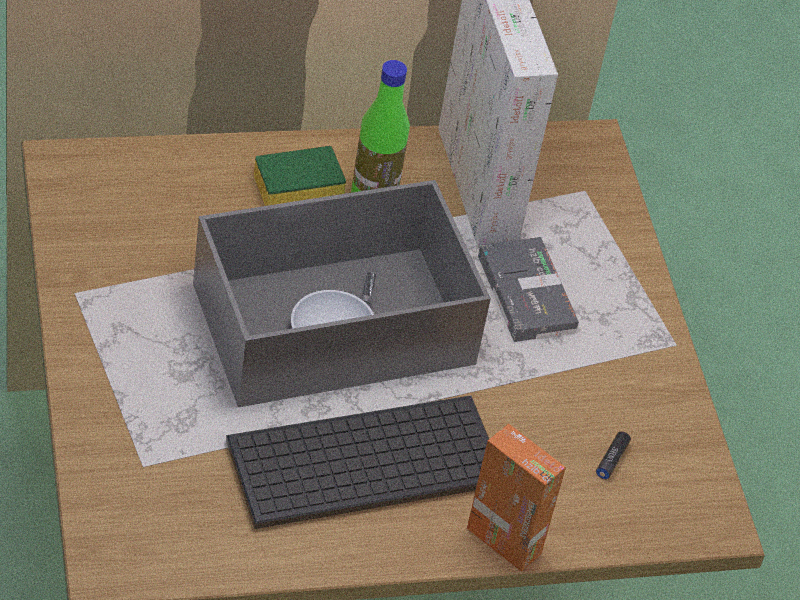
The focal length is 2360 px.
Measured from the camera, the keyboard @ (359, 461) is 8.9 ft away.
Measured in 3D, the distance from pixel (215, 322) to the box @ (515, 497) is 1.5 ft.
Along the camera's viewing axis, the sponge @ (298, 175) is 9.8 ft out.
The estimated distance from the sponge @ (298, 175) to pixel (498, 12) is 1.1 ft.
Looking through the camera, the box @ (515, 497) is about 8.5 ft away.
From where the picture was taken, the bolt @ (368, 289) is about 9.5 ft away.
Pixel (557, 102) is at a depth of 10.9 ft.
